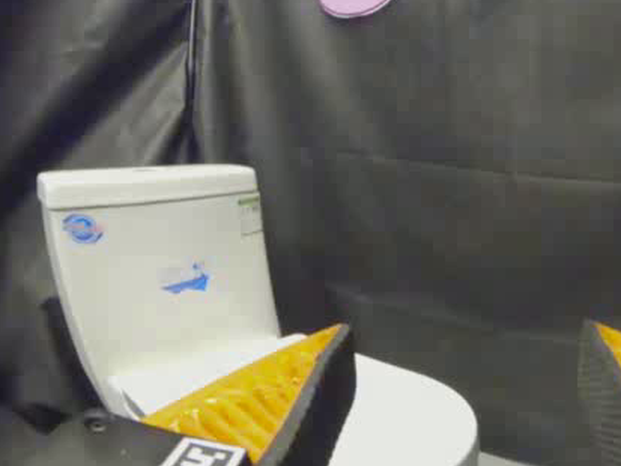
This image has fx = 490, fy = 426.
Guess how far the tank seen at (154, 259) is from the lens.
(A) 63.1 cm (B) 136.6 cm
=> A
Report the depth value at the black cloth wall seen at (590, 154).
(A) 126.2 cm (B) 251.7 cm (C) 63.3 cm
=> C
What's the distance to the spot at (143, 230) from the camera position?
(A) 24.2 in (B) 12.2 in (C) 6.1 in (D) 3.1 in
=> A
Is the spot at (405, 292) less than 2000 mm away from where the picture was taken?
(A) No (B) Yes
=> B
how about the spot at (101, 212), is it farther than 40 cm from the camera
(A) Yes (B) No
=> A
